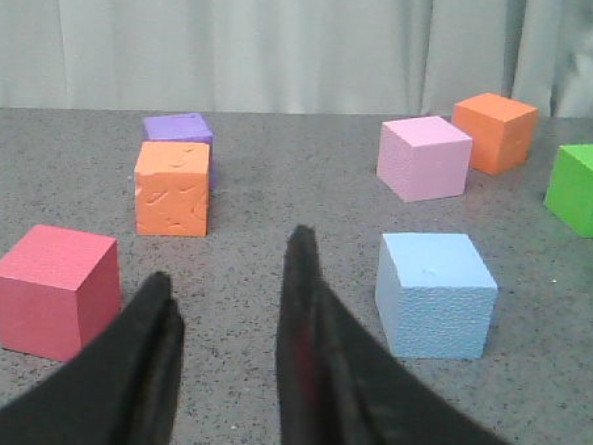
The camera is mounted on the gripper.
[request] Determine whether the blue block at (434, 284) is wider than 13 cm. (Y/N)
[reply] N
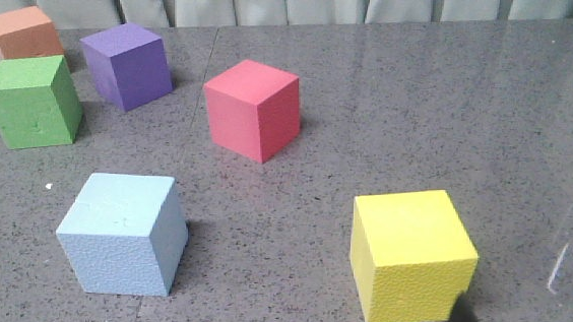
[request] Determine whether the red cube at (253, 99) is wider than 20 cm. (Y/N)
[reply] N
